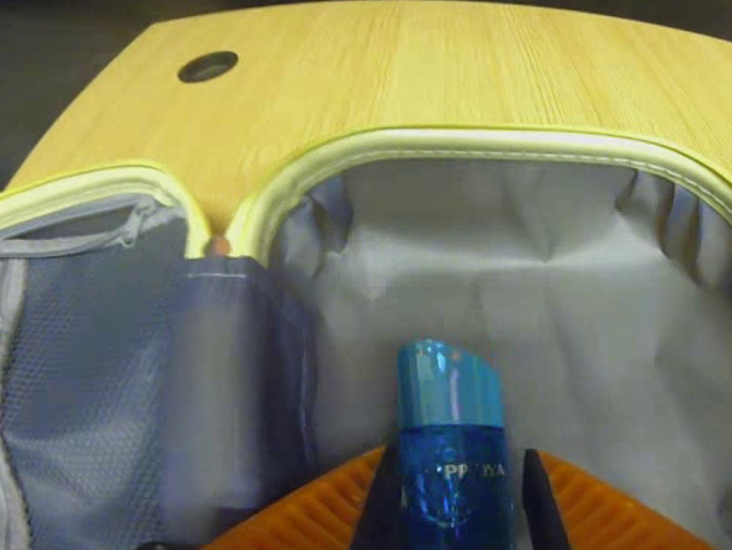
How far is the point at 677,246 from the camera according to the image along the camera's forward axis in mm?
199

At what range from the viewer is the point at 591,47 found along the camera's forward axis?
0.38 meters

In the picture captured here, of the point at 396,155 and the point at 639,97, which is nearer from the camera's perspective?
the point at 396,155

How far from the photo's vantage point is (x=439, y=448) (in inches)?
5.58

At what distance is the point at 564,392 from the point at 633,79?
34.9 cm

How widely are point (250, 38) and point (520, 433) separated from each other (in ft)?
1.55

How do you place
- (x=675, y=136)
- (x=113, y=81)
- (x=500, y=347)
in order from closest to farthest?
(x=500, y=347)
(x=675, y=136)
(x=113, y=81)

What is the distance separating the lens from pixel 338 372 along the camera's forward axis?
200 mm

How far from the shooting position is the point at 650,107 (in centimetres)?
32.3

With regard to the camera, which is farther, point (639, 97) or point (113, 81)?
point (113, 81)

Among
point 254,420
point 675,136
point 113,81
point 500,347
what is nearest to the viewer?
point 254,420

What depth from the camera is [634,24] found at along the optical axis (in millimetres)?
408

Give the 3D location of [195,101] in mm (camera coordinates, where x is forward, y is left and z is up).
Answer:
(369, 158, 167)

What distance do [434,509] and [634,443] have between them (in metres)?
0.10

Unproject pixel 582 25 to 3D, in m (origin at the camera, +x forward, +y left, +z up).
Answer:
(0.406, -0.223, 0.315)

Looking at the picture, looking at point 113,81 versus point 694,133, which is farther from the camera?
point 113,81

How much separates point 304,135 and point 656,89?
12.50 inches

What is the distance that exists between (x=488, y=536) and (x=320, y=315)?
12.8cm

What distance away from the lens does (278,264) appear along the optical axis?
189 mm

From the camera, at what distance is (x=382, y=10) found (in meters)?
0.44

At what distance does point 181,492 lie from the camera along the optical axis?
0.12 metres

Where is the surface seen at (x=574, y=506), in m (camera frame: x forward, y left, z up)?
(0.101, -0.052, -0.071)

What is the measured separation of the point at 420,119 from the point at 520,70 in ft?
0.40
